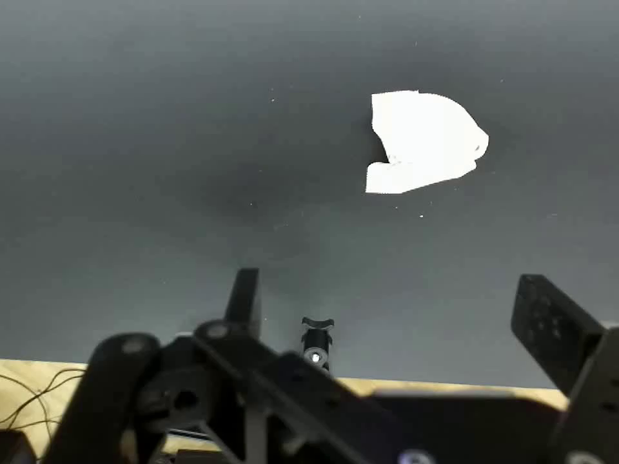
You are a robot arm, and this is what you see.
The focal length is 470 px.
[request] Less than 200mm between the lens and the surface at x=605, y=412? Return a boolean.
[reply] true
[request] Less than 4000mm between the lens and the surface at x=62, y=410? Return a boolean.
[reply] true
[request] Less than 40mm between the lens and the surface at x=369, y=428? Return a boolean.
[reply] false
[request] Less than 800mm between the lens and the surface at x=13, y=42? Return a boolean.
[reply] true
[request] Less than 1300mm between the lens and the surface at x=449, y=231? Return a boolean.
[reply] true
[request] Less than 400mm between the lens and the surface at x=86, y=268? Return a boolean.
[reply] false
